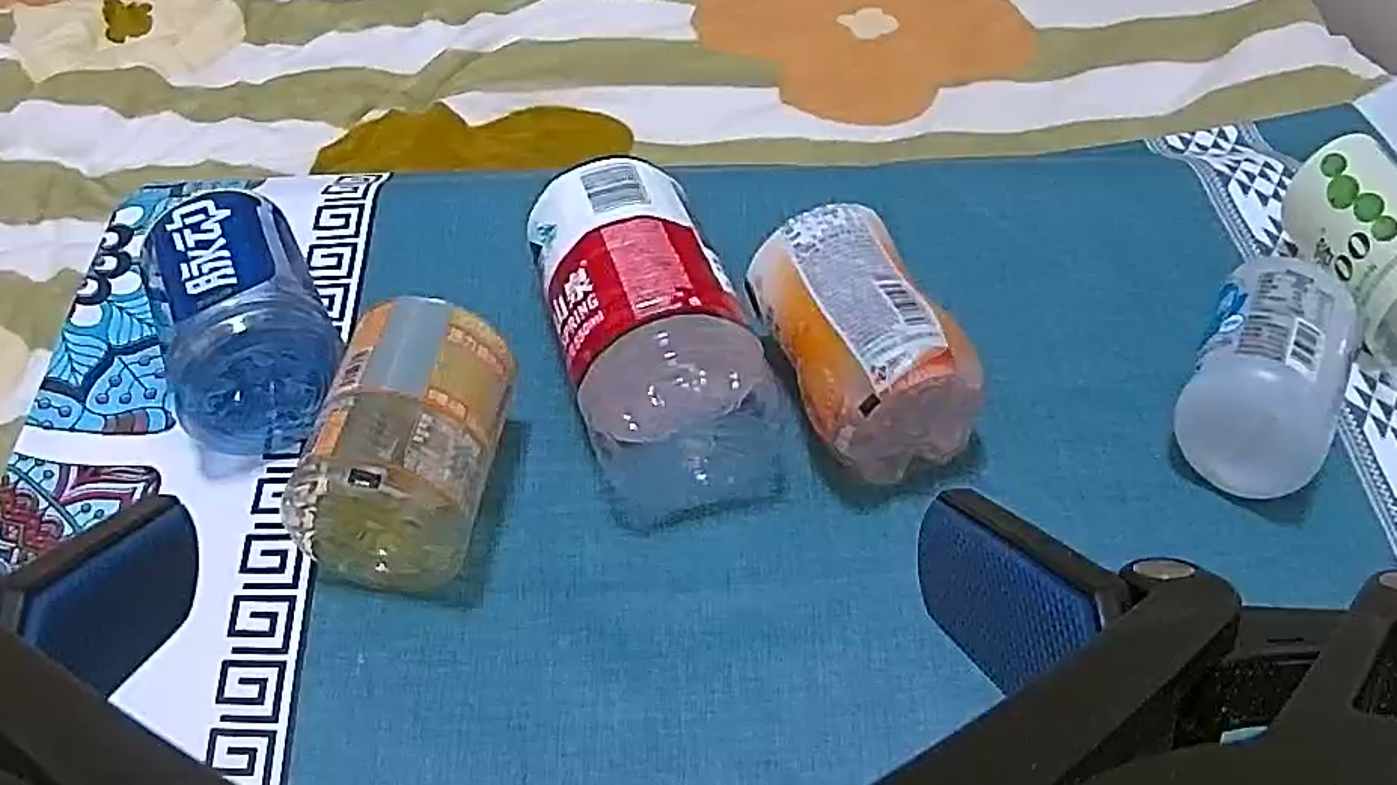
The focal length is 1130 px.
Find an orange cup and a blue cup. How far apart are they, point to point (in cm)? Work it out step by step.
Orange cup: at (864, 335), depth ≈ 34.2 cm
Blue cup: at (238, 320), depth ≈ 36.1 cm
Difference in the image plane ≈ 20.1 cm
Depth difference = 36.1 − 34.2 = 1.9 cm
Distance = √(difference in the image plane² + depth difference²) = √(20.1² + 1.9²) = 20.2 cm
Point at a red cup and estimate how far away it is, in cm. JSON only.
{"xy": [657, 338], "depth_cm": 34.9}
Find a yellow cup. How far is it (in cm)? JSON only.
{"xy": [404, 443], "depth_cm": 32.4}
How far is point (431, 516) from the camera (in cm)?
32.1
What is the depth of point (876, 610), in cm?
33.1
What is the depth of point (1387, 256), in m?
0.356
